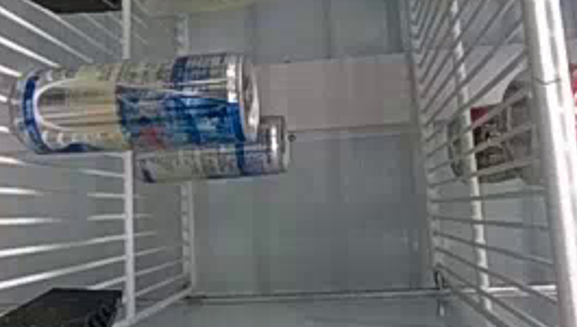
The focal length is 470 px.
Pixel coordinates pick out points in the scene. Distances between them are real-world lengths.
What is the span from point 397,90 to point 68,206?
1.406 feet

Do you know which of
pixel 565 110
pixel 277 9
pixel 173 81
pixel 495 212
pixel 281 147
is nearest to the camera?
pixel 565 110

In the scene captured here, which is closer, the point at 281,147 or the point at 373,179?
the point at 281,147

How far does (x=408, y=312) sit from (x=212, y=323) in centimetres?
17.5

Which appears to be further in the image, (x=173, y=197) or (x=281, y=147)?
(x=173, y=197)

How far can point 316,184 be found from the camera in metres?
0.573

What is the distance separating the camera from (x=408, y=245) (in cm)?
55.2

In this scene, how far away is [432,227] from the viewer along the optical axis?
1.676 ft

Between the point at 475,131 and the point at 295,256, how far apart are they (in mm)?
279

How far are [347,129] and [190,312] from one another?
0.874 feet

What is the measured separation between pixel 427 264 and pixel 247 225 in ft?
0.713

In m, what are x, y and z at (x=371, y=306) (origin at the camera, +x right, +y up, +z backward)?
(0.081, -0.139, -0.465)

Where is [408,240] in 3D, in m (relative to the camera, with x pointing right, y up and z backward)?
(0.139, -0.090, -0.553)

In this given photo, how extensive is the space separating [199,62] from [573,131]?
0.621 feet

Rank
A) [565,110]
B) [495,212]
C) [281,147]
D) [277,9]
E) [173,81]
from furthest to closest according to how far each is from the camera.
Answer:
[277,9], [495,212], [281,147], [173,81], [565,110]

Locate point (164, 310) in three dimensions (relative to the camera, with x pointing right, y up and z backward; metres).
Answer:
(-0.131, -0.155, -0.506)

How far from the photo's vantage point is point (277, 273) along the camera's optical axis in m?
0.568

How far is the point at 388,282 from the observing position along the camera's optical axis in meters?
0.551

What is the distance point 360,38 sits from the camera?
1.916 ft

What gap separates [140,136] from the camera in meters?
0.266

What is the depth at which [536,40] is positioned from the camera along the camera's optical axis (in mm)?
204

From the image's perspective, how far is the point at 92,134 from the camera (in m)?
0.265
